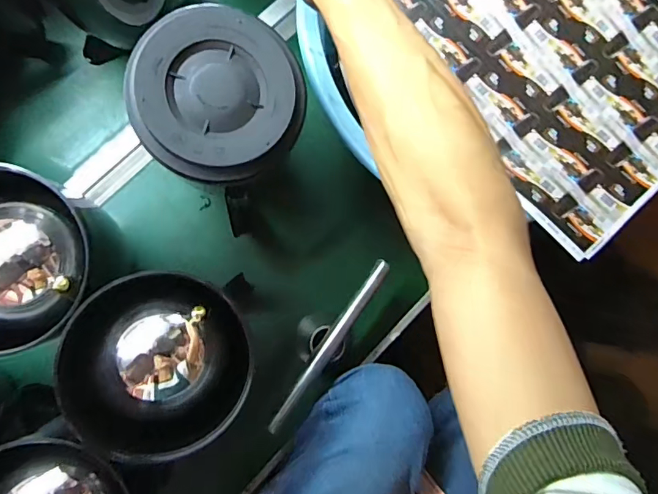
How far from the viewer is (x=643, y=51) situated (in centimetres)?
47.0

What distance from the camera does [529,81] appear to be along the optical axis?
18.67 inches

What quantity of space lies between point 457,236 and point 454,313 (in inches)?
1.78

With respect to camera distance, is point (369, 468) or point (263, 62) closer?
point (263, 62)

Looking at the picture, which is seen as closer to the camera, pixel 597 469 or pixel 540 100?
pixel 597 469

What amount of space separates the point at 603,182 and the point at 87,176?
1.707ft

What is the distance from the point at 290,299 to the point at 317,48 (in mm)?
265

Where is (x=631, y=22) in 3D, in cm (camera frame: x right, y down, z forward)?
(30.2, -22.5, 47.1)

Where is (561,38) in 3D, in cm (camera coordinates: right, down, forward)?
(23.4, -21.1, 47.6)

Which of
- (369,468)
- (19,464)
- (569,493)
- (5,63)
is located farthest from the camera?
(5,63)

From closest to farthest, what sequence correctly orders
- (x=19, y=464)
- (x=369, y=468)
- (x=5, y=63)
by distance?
(x=19, y=464) < (x=369, y=468) < (x=5, y=63)

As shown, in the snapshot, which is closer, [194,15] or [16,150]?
[194,15]

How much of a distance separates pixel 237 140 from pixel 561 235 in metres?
0.300

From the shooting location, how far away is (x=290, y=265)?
1.753ft

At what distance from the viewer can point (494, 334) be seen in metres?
0.235

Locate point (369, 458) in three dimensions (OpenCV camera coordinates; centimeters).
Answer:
(3.6, 18.7, 41.8)

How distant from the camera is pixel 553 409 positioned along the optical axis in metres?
0.211

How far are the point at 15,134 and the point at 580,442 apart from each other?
0.572 m

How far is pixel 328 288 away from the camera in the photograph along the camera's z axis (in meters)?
0.534

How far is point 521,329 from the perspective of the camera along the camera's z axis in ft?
0.767

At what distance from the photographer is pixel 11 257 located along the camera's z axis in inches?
13.50

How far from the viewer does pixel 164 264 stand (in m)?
0.505

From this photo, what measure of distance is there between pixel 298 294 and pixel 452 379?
30.3cm
